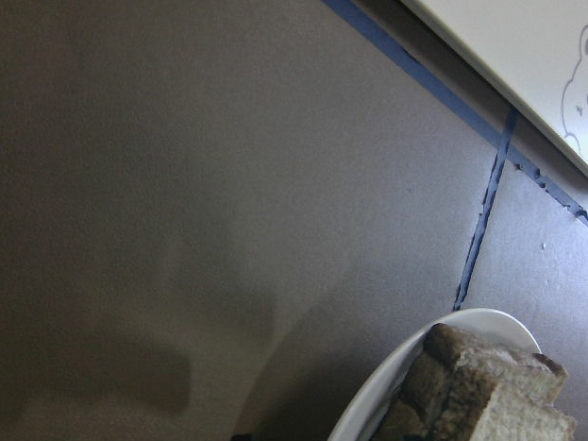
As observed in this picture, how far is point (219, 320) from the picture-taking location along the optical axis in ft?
0.555

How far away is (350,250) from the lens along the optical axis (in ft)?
0.668

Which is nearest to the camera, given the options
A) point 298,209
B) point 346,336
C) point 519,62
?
point 298,209

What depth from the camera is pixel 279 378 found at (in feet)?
0.615

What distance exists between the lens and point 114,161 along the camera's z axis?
0.469ft

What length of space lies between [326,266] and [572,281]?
24.1 centimetres

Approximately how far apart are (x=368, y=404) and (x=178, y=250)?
101mm

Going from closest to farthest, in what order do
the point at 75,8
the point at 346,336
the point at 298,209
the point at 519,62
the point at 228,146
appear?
the point at 75,8, the point at 228,146, the point at 298,209, the point at 346,336, the point at 519,62

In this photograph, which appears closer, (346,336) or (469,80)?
(346,336)

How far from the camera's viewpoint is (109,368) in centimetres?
14.8

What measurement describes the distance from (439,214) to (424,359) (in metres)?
0.082

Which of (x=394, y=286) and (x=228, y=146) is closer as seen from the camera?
(x=228, y=146)

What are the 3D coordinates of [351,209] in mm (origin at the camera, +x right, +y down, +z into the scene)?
(26, -5, 202)

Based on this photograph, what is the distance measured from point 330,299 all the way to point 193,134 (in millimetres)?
95

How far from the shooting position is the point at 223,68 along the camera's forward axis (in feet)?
0.529

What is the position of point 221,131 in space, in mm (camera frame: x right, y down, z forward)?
(-27, -33, 163)

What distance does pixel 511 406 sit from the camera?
0.180 metres

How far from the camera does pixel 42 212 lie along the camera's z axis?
133 millimetres

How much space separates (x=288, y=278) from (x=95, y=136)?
91 millimetres

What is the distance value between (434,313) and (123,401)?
0.540ft

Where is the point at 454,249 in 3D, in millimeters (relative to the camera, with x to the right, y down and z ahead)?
(91, 17, 247)

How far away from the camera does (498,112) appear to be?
260mm

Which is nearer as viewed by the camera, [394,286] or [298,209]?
[298,209]
